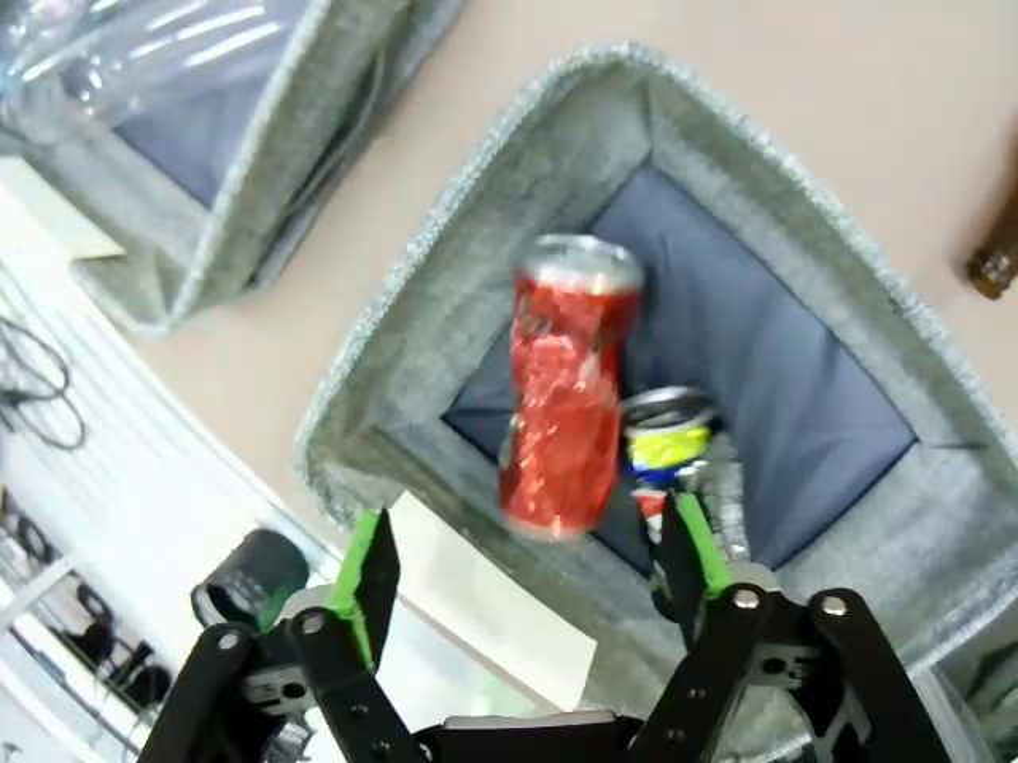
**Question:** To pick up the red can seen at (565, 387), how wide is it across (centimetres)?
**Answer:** 4.1 centimetres

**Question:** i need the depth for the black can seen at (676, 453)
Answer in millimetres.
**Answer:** 252 millimetres

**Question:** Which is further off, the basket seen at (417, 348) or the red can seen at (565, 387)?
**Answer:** the basket

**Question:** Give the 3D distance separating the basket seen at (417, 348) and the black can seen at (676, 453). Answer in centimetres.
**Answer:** 13.0 centimetres

